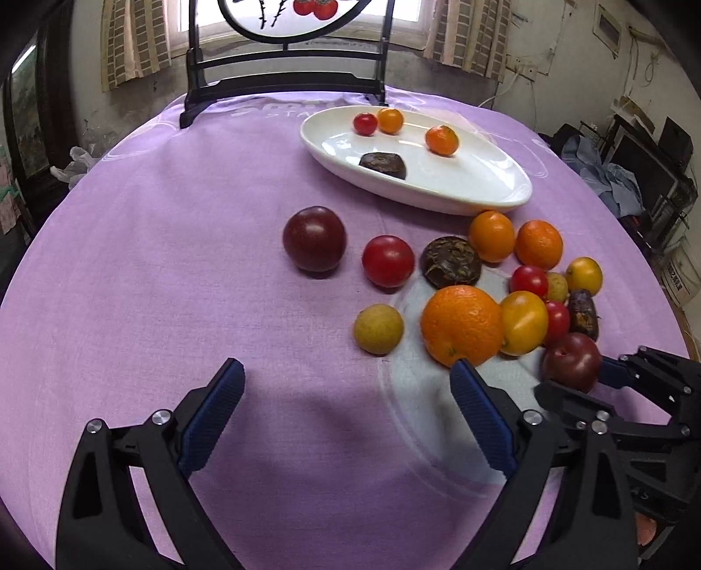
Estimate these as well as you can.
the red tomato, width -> About 3.1 cm.
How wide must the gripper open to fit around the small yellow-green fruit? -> About 2.4 cm.
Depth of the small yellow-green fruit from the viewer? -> About 12.6 cm.
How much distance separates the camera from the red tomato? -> About 15.1 cm.
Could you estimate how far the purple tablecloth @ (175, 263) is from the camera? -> About 16.1 cm.
